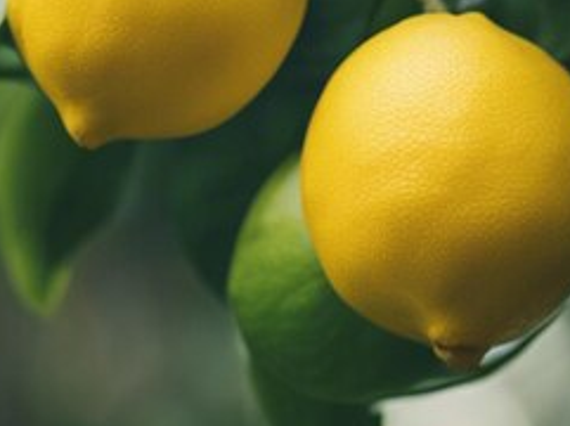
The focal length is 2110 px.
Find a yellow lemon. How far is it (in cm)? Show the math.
Location: (452, 181)
Opposite edges: (434, 15), (476, 360)
Span in pixels = sqrt((476 - 434)**2 + (360 - 15)**2) = 348 px
Physical span ~ 7.1 cm
Distance from the camera = focal length * physical span / span in pixels = 2110 * 7.1 / 348 = 43.0 cm
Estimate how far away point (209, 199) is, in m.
0.572
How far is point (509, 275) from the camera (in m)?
0.428
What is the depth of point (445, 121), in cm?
42.7
